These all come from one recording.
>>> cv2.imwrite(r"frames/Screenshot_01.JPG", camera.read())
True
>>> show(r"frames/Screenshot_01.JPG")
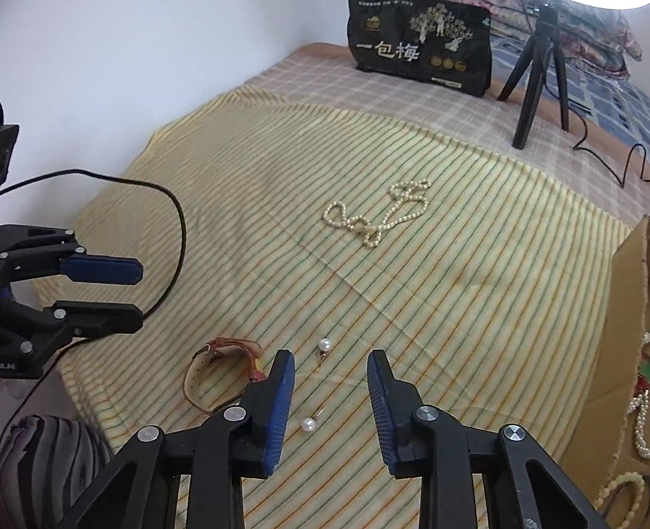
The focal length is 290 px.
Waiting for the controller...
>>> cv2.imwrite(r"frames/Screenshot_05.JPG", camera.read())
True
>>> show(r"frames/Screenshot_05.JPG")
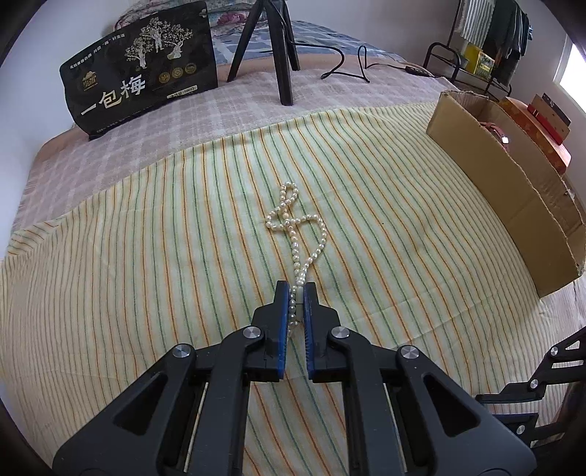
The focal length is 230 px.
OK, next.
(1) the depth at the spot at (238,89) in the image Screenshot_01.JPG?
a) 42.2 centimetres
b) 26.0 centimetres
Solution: a)
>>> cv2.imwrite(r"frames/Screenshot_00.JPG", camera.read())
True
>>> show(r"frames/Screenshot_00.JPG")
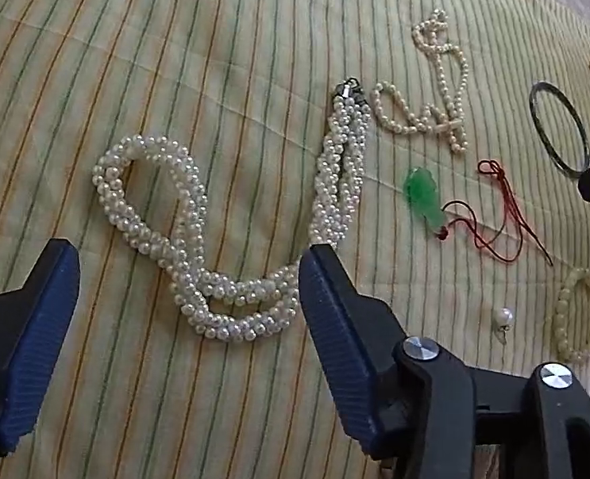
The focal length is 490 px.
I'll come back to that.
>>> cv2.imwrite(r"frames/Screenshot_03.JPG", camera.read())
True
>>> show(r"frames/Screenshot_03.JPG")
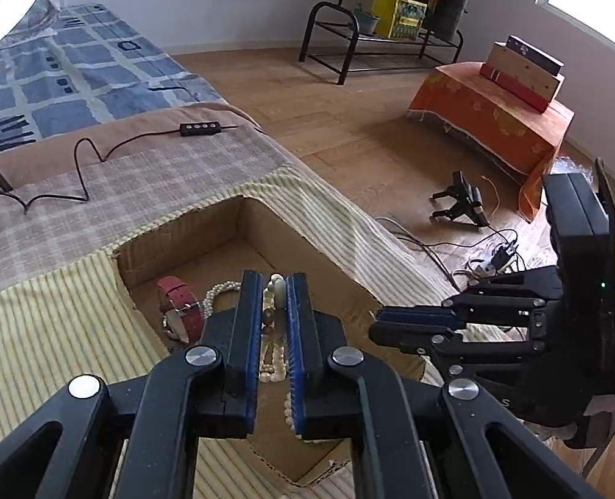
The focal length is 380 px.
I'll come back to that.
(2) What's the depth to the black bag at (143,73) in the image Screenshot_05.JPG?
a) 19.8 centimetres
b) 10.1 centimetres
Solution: a)
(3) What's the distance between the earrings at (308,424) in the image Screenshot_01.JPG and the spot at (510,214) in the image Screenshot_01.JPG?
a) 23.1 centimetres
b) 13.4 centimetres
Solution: a)
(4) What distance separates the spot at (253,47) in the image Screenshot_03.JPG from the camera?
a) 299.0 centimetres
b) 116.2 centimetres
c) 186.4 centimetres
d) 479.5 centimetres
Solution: c)
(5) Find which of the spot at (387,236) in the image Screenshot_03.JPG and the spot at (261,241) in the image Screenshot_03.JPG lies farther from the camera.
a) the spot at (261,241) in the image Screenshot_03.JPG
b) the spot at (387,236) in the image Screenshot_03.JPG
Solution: b)
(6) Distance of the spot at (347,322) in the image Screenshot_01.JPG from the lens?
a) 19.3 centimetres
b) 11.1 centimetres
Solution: a)
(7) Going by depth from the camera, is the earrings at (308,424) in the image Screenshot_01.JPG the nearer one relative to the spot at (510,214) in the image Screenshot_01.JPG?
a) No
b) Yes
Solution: b)
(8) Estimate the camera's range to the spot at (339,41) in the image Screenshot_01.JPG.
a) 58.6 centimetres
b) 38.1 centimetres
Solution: a)
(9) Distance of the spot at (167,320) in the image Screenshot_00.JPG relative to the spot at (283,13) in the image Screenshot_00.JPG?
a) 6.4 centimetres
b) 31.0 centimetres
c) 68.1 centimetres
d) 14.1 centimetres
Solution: d)
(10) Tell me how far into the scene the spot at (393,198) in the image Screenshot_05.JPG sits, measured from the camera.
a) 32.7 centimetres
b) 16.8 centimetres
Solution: b)
